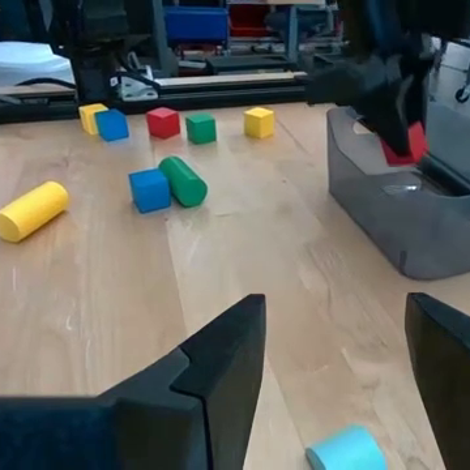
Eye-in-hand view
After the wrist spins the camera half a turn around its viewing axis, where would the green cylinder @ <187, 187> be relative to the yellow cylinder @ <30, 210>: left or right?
left
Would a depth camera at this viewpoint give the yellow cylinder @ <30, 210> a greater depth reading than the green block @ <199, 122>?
no
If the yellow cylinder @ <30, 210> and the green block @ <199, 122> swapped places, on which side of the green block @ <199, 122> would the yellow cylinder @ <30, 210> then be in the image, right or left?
right
